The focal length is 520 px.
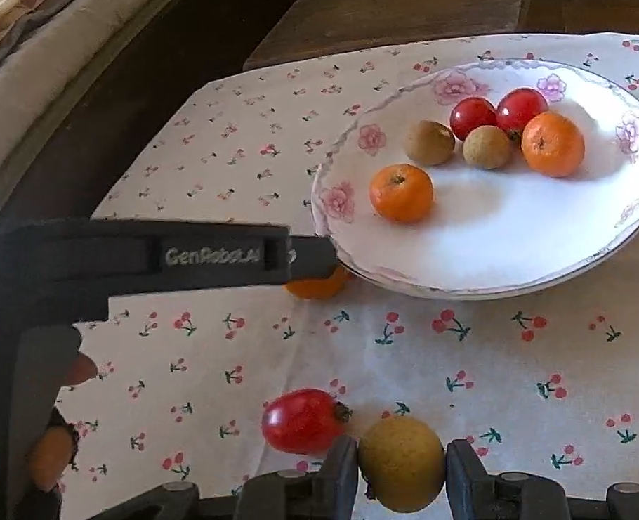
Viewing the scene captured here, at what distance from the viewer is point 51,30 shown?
1.419 ft

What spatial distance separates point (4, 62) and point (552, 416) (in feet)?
1.711

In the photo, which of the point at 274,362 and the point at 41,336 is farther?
the point at 274,362

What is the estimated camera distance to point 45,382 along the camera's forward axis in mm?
144

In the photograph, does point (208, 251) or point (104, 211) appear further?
point (104, 211)

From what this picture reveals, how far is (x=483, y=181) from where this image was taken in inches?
10.93

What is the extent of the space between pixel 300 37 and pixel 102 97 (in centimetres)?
20.9

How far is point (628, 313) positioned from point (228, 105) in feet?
1.291

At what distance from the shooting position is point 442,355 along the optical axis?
22.9 cm

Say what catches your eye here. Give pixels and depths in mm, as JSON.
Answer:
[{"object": "brown longan", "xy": [401, 462], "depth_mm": 121}]

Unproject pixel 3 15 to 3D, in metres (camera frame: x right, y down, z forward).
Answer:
(-0.319, -0.248, 0.407)

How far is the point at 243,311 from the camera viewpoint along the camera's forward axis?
29.7 centimetres

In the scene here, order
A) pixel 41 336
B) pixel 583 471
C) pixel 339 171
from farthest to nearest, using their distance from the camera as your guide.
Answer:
pixel 339 171
pixel 583 471
pixel 41 336

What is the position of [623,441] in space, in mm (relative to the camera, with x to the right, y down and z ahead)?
(118, 69, 170)

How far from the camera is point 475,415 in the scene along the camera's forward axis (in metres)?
0.205

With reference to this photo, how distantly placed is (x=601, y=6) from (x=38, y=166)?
0.917 m

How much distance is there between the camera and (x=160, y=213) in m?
0.397

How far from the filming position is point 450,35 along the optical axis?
16.08 inches
